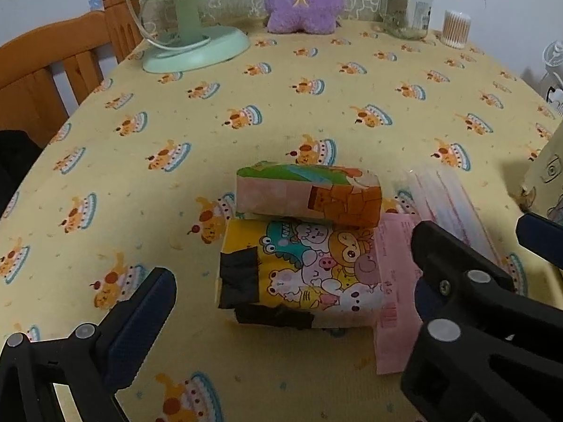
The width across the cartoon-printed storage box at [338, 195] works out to 2.8 cm.
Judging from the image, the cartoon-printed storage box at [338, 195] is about 6.9 cm long.
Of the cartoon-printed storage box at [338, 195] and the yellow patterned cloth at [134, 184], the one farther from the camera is the yellow patterned cloth.
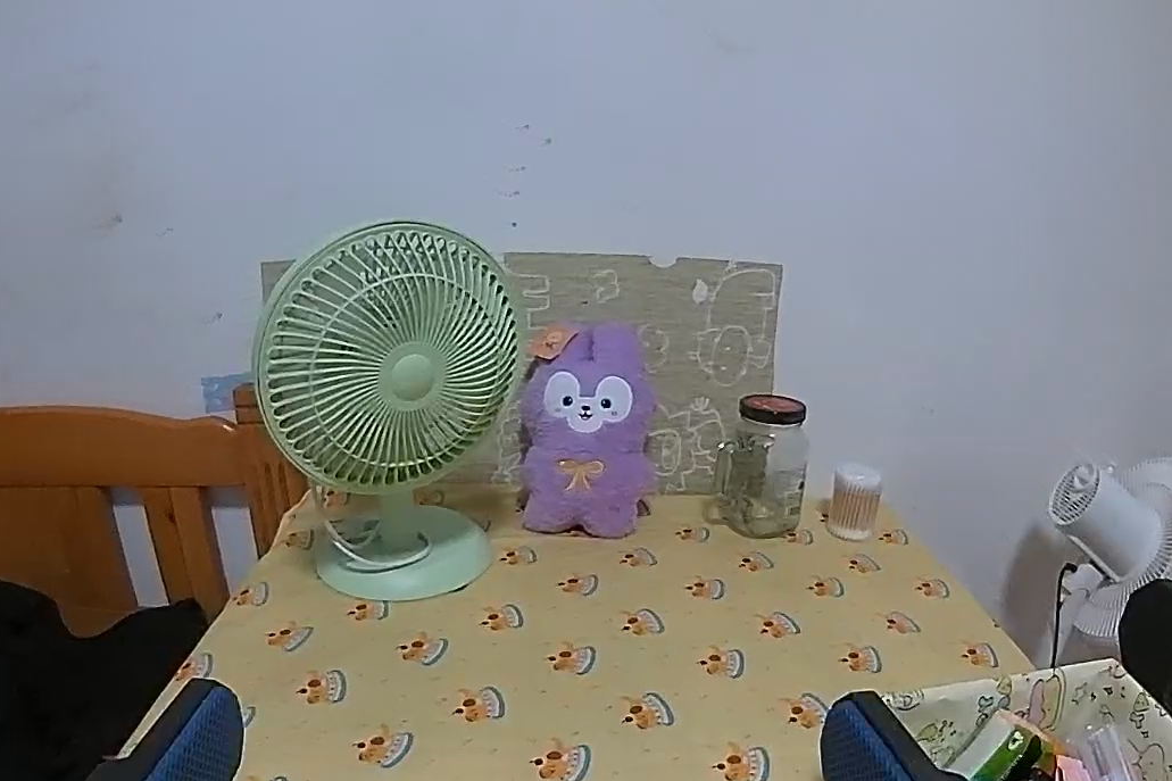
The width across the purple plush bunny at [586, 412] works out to 12.4 cm.
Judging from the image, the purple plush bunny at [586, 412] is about 22.2 cm long.
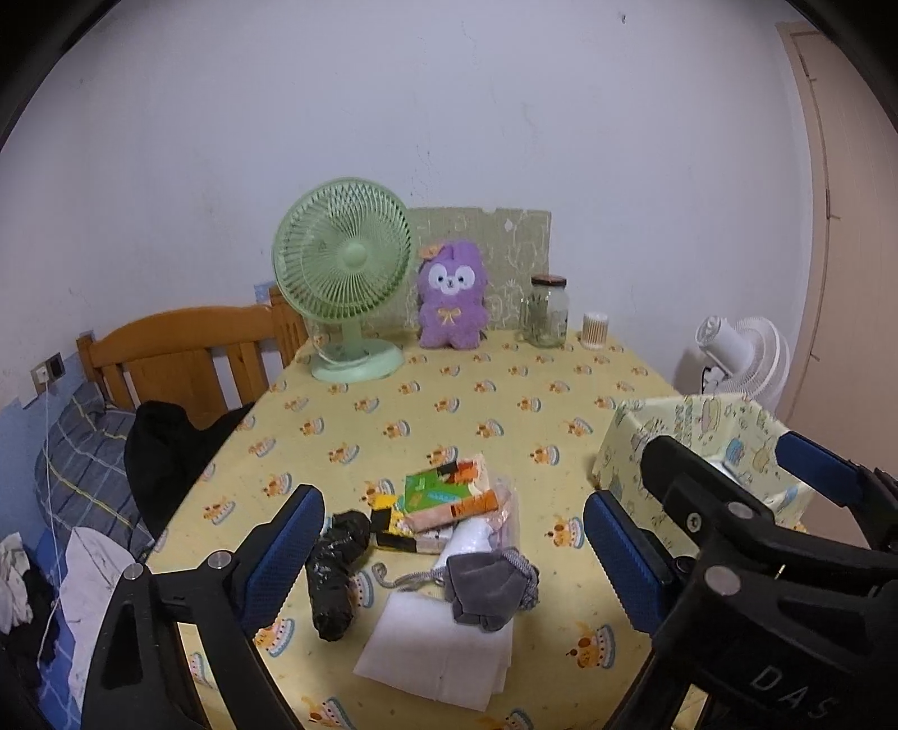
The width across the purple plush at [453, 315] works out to 12.7 cm.
